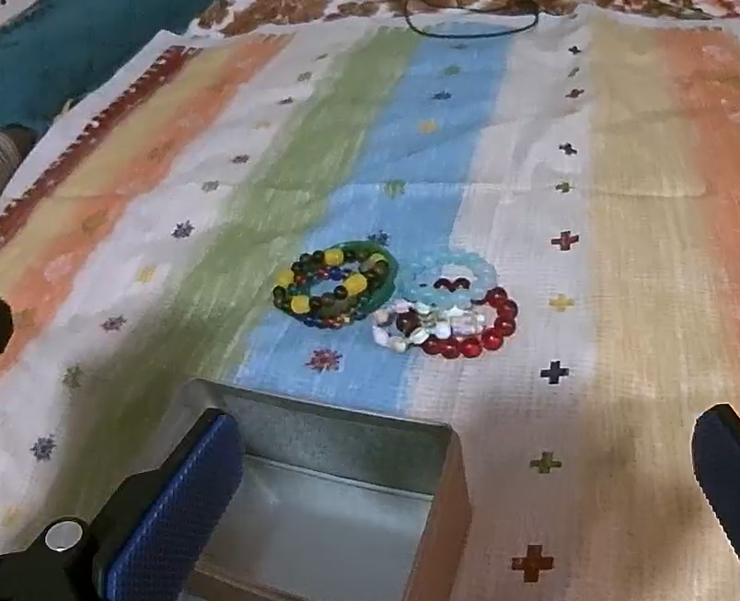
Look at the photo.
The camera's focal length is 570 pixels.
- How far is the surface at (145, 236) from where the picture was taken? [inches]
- Roughly 19.7 in.
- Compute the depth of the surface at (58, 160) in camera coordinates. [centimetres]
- Roughly 69.8 cm.
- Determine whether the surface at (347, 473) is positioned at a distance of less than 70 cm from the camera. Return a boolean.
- True
